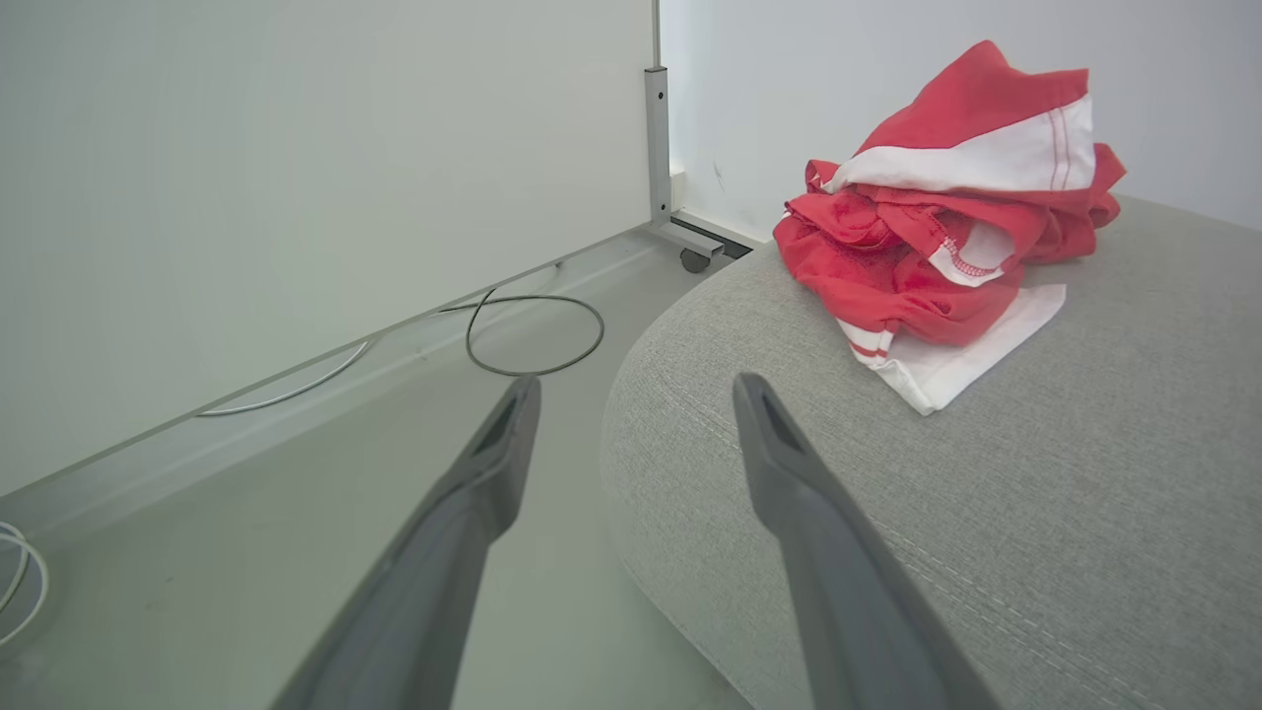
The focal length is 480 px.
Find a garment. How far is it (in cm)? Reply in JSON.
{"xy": [966, 198], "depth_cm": 26.8}
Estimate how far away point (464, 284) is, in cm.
83.1
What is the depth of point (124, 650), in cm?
46.0
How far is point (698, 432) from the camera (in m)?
0.29
